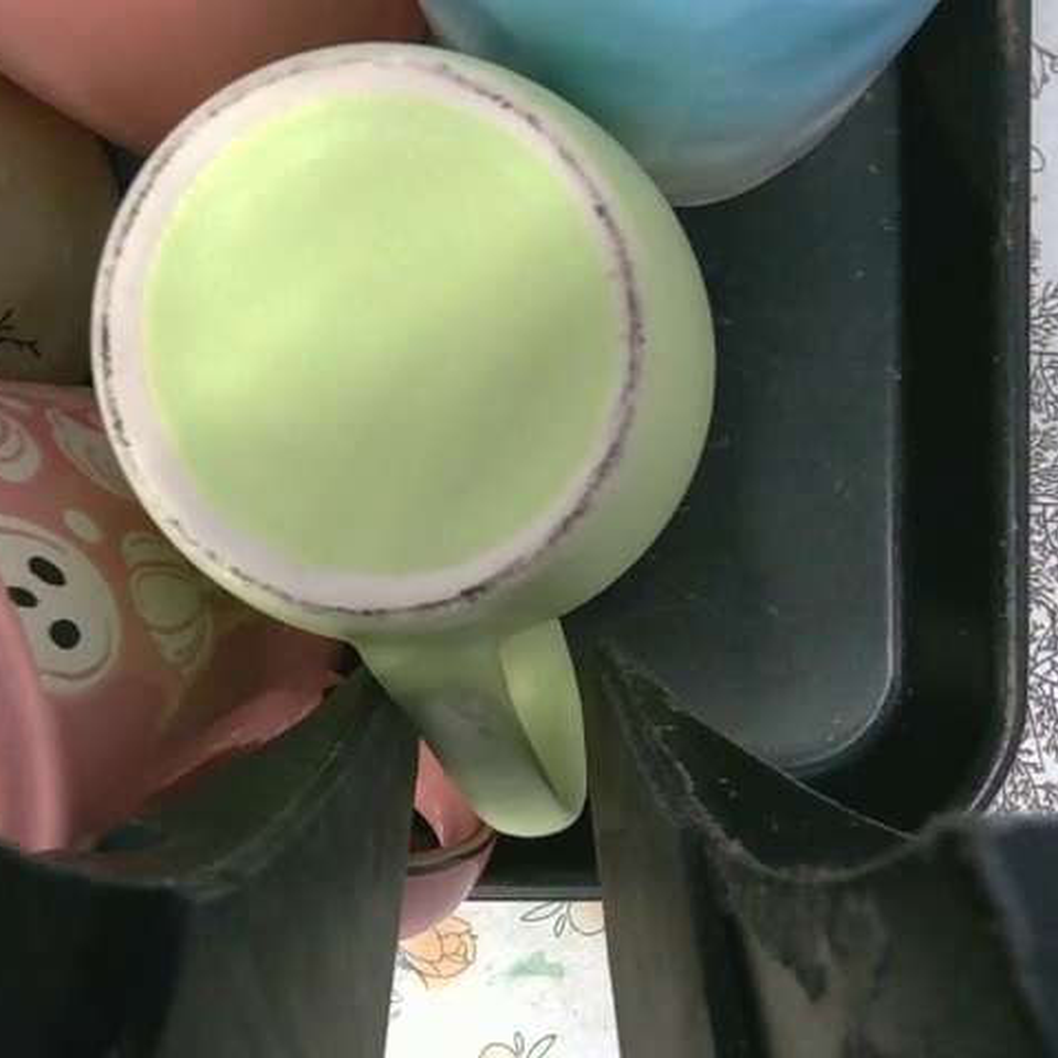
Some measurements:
what is distance of the black tray at (816, 607) to the camera
Answer in m. Answer in a sentence. The distance between the lens and the black tray at (816, 607) is 0.193 metres.
How wide do my fingers need to spread to hold the mug at (408, 351)? Answer in m. Answer in a sentence. The real width of the mug at (408, 351) is roughly 0.063 metres.
what's the real distance the black tray at (816, 607) to the mug at (408, 351)
Answer in m. Answer in a sentence. The vector from the black tray at (816, 607) to the mug at (408, 351) has a length of 0.129 metres.
